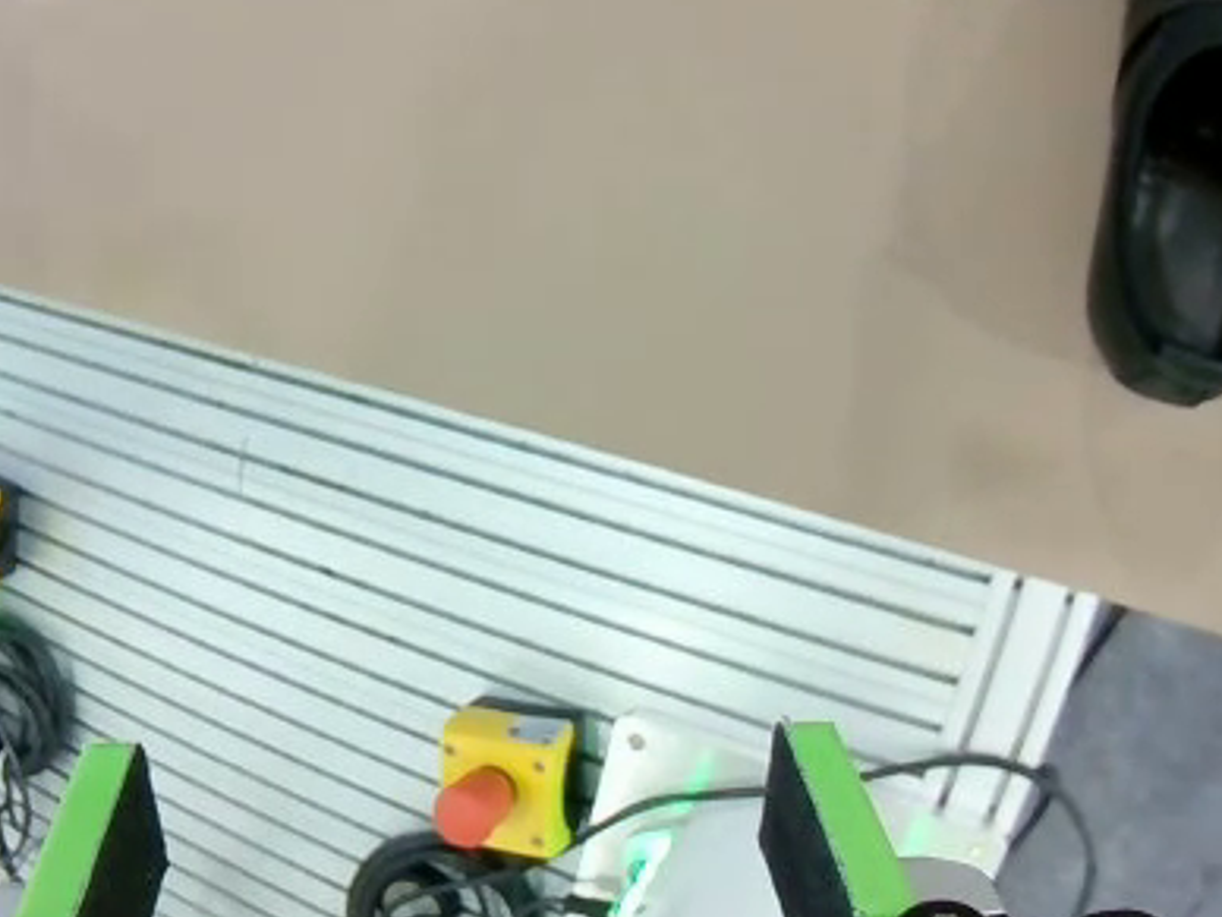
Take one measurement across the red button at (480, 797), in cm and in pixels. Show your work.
Physical size ≈ 5.0 cm
Endpoints: (442, 836), (504, 774)
Apparent size = sqrt((504 - 442)^2 + (836 - 774)^2) = 88 px
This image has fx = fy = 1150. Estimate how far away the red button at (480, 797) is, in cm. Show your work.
Distance from the camera = focal length * physical size / apparent size = 1150 * 5.0 / 88 = 65.3 cm
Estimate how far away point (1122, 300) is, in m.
0.321
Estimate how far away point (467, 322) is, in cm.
51.7
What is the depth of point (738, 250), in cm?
45.5
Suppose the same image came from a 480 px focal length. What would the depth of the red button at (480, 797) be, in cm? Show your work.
Distance from the camera = focal length * physical size / apparent size = 480 * 5.0 / 88 = 27.3 cm
